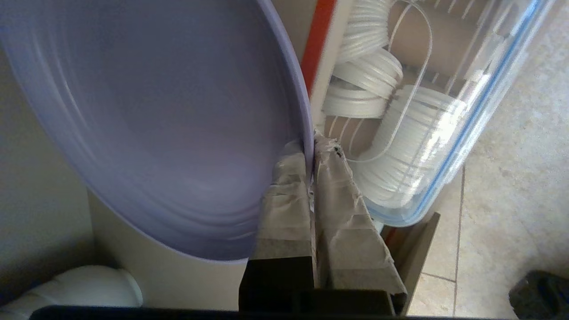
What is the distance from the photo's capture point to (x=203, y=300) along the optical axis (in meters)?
0.287

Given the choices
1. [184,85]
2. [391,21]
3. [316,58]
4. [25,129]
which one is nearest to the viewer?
[316,58]

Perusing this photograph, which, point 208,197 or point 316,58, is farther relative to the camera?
point 208,197

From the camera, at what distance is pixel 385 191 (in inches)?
14.16

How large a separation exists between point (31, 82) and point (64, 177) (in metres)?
0.226

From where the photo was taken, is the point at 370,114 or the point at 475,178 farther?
the point at 475,178

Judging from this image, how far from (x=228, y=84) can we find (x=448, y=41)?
10.06 inches

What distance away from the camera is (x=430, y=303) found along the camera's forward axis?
70.4 cm

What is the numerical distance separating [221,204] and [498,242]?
627 millimetres

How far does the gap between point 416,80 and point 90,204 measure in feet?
1.442

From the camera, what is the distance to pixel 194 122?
0.171m

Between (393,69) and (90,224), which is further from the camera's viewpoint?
(90,224)

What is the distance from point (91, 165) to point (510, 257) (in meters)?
0.719

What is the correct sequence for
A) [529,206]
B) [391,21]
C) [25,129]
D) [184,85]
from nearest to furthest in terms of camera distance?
1. [184,85]
2. [25,129]
3. [391,21]
4. [529,206]

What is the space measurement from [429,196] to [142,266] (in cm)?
34.0

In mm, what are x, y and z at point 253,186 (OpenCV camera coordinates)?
(-20, 15, 174)

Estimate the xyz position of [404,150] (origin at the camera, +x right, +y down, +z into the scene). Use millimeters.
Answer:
(138, -13, 333)

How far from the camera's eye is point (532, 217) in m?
0.529

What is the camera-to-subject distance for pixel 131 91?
17.6cm

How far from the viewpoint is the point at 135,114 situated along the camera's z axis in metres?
0.185

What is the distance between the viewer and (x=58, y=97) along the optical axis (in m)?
0.174

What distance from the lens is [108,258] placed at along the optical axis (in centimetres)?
39.9

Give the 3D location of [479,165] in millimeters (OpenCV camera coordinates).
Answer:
(381, 7, 558)
